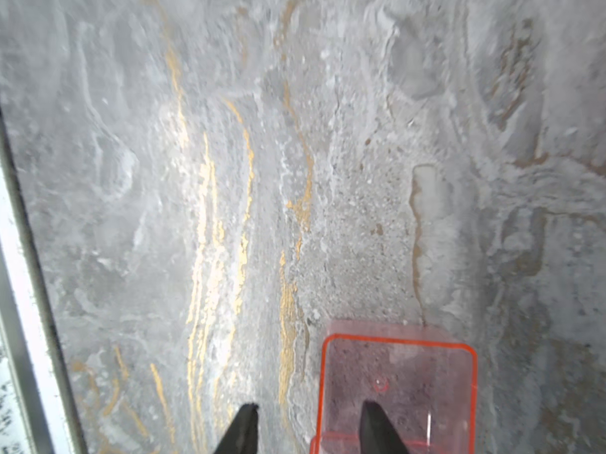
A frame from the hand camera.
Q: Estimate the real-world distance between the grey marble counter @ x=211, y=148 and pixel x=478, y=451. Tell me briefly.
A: Straight line: 15.9 cm.
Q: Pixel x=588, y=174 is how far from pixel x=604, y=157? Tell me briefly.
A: About 0.8 cm apart.
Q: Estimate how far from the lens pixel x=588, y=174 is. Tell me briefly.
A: Roughly 12.9 cm from the viewpoint.
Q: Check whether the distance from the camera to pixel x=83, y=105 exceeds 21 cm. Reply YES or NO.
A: NO
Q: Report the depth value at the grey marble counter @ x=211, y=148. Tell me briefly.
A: Roughly 13.8 cm from the viewpoint.
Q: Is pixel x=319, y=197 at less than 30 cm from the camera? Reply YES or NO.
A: YES
